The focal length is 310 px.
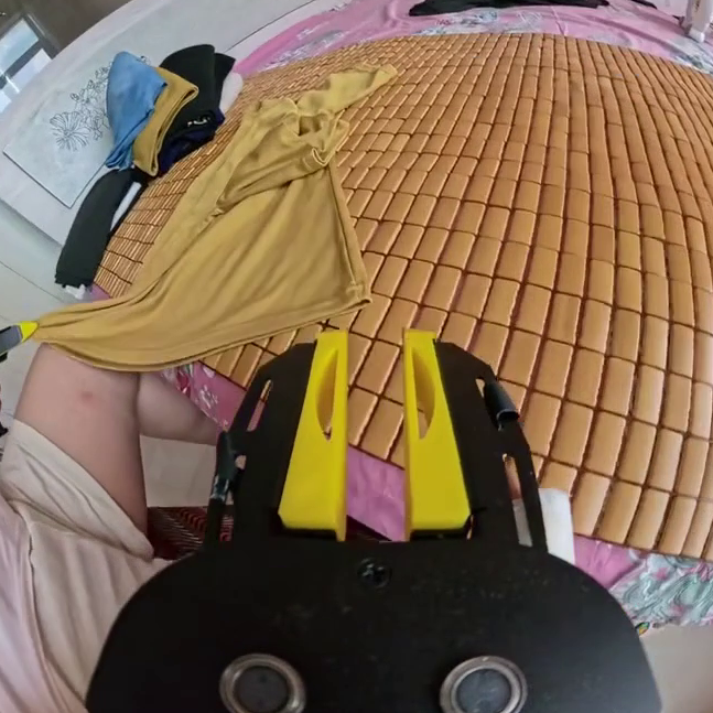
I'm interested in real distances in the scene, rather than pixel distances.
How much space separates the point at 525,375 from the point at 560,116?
1.195 ft

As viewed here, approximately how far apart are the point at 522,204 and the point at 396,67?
48.5 centimetres

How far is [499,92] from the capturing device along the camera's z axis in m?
0.32

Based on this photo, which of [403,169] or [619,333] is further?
[403,169]

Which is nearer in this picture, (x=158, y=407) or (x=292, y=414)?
(x=292, y=414)

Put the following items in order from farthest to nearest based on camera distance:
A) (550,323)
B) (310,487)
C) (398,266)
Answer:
(398,266), (550,323), (310,487)

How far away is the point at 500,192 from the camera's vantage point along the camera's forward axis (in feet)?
0.86

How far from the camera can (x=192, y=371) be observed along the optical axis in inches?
13.41

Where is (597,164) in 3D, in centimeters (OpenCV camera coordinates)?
(26.3, -20.5, 23.0)

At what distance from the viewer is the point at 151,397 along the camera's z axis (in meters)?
0.43

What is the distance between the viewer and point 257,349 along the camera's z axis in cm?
29.6

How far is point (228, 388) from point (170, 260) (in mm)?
274

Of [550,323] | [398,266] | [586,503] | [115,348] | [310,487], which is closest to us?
[310,487]

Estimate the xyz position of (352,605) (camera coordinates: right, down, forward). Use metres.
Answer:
(-0.001, 0.042, 0.043)

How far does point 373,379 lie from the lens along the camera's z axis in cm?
24.0

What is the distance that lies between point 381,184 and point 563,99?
31.3cm

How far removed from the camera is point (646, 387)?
16.0cm

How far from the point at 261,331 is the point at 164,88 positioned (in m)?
0.73

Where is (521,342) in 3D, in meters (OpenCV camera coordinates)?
(0.123, -0.009, 0.209)

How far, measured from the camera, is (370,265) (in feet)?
0.94

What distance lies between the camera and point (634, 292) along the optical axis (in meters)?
0.18

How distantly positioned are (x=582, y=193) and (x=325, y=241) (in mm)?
274
